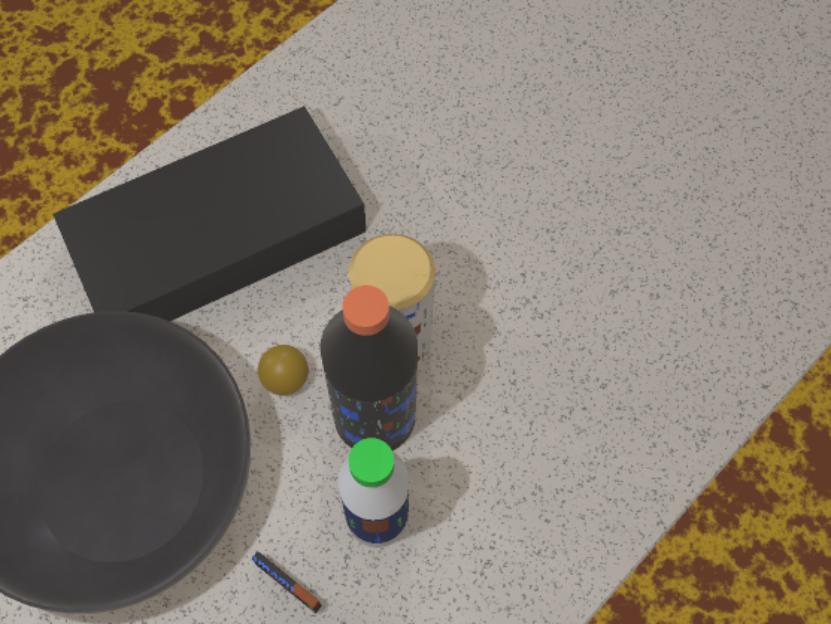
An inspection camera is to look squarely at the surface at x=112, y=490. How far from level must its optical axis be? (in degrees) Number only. 90
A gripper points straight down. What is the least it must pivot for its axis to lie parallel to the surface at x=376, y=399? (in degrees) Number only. 0
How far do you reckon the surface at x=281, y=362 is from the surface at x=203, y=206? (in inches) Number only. 6.5
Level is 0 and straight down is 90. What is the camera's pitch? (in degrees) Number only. 63
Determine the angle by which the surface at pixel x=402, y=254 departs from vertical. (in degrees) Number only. 90
